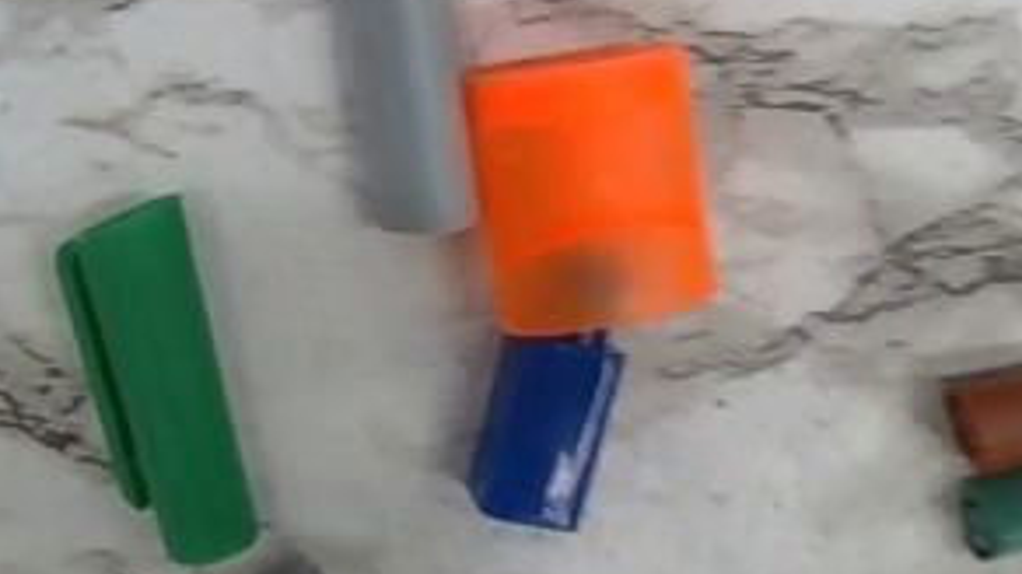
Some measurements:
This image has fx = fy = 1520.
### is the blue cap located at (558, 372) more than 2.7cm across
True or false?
False

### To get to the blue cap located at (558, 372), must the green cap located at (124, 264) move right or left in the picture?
Right

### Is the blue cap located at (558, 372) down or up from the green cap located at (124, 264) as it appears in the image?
Down

